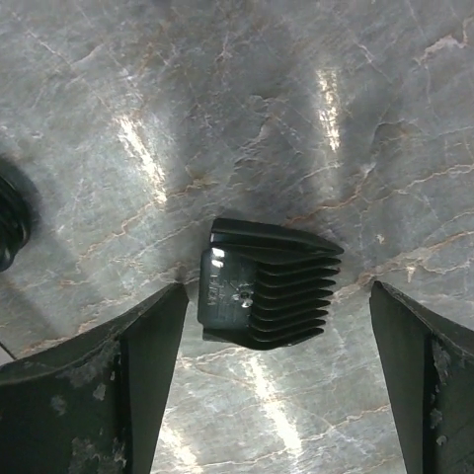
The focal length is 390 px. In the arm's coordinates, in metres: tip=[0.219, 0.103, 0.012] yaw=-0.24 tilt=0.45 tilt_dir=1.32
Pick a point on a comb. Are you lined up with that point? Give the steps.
Comb: at (266, 286)
Going straight down, the gripper lands at: (277, 291)
Gap right in the image ≈ -0.005 m
Gap up in the image ≈ 0.006 m
Image right, in the arm's axes = (cos(yaw), sin(yaw)) = (cos(-0.24), sin(-0.24)) = (0.971, -0.238)
Image up, in the arm's axes = (-sin(yaw), cos(yaw)) = (0.238, 0.971)
Move = gap right * image right + gap up * image up = -0.005 * (0.971, -0.238) + 0.006 * (0.238, 0.971) = (-0.003, 0.007) m
Goal = tip + move = (0.219, 0.103) + (-0.003, 0.007) = (0.216, 0.110) m
Length of the move = sqrt((-0.003)^2 + 0.007^2) = 0.008 m
Lined up (within 0.02 m)? 0.008 < 0.02, so yes
